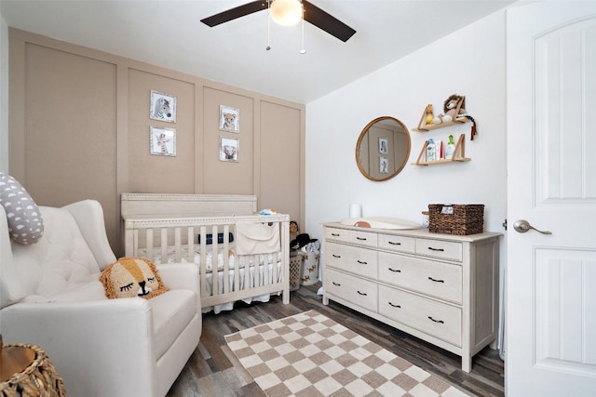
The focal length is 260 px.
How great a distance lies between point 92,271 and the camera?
1642 mm

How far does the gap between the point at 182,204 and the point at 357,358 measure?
2.30 metres

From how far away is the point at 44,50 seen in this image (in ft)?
7.64

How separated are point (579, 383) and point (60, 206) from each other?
3748 millimetres

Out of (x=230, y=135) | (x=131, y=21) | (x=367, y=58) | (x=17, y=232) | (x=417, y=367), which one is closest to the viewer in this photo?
(x=17, y=232)

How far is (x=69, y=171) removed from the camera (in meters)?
2.43

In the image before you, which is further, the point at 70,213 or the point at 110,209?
the point at 110,209

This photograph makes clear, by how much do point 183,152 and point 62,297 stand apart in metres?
2.04

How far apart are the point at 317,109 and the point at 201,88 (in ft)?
5.08

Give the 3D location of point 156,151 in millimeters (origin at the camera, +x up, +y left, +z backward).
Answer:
(516, 1534, -2854)

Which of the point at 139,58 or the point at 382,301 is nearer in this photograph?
the point at 382,301

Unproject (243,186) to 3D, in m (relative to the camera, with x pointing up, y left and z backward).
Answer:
(0.16, 0.71, -3.42)

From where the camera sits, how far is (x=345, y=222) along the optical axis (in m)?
2.61

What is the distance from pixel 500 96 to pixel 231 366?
2660 mm

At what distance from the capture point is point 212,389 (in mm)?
1473

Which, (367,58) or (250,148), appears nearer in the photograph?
(367,58)

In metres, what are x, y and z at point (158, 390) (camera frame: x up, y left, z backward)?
(-0.89, 0.65, -1.22)

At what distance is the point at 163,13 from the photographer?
1.99 meters

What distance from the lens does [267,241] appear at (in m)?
2.64

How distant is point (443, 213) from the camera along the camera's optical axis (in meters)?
1.87

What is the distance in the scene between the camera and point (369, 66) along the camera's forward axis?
277 cm

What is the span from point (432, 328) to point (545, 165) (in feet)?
4.02

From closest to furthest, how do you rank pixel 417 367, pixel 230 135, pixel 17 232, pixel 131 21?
pixel 17 232 < pixel 417 367 < pixel 131 21 < pixel 230 135
